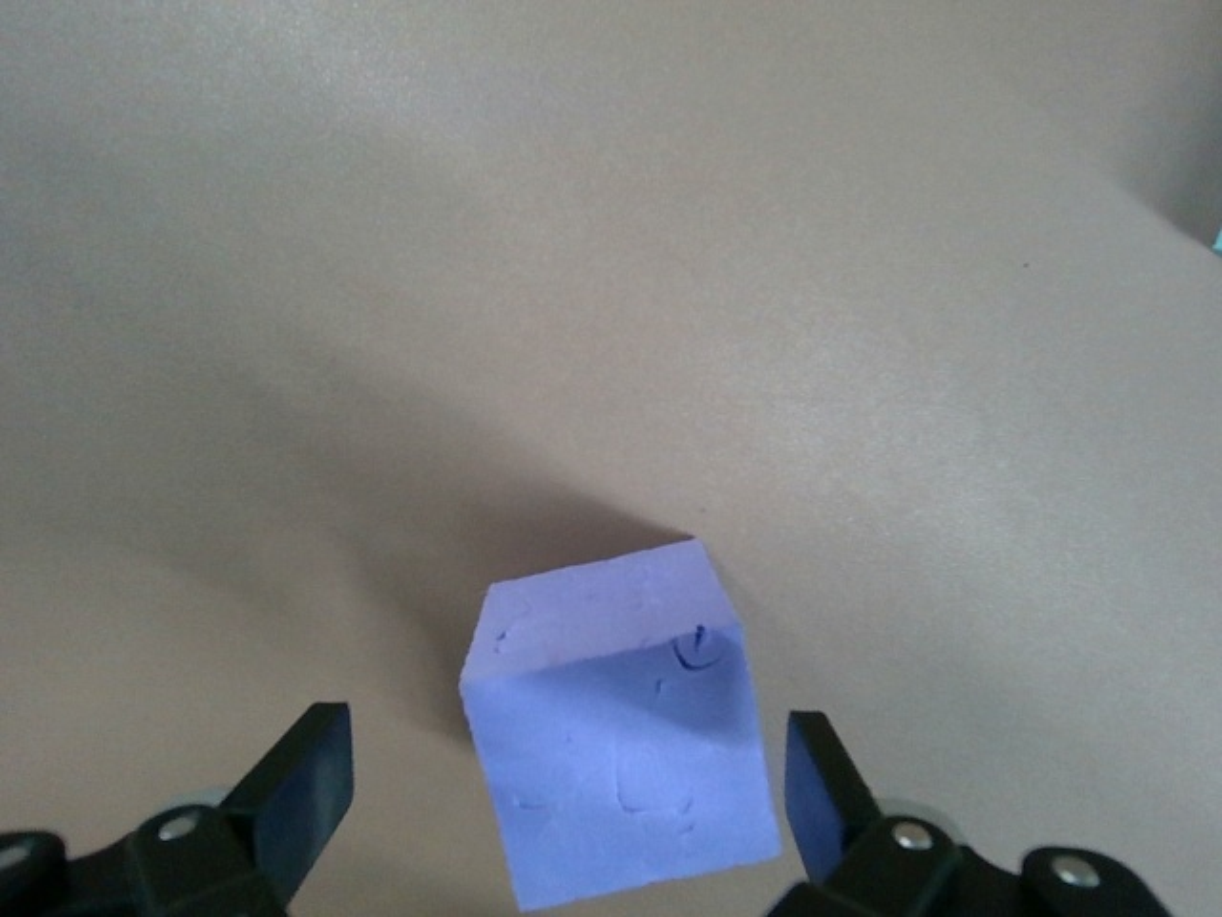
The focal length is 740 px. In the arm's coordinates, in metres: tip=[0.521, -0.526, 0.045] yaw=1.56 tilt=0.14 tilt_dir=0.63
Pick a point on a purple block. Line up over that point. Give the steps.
Purple block: pixel (608, 698)
Spot straight below the gripper: (570, 746)
Offset right in the picture ≈ 0.008 m
Offset up in the picture ≈ 0.017 m
Picture right, in the arm's axes = (cos(yaw), sin(yaw)) = (cos(1.56), sin(1.56)) = (0.011, 1.000)
Picture up, in the arm's axes = (-sin(yaw), cos(yaw)) = (-1.000, 0.011)
Move = offset right × picture right + offset up × picture up = 0.008 × (0.011, 1.000) + 0.017 × (-1.000, 0.011) = (-0.017, 0.008) m
Goal = tip + move = (0.521, -0.526) + (-0.017, 0.008) = (0.504, -0.518) m
Distance to move = √((-0.017)² + 0.008²) = 0.019 m
Already lined up (within 0.02 m)? 0.019 < 0.02, so yes
